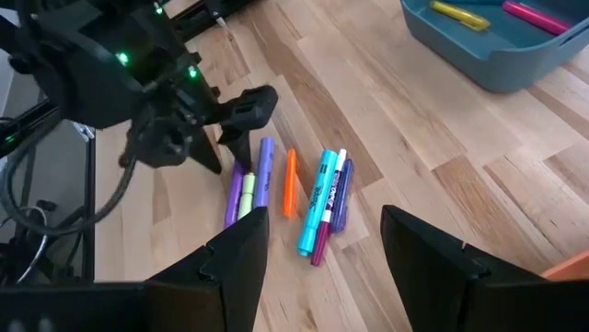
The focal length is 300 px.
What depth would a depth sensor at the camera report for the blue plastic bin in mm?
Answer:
262 mm
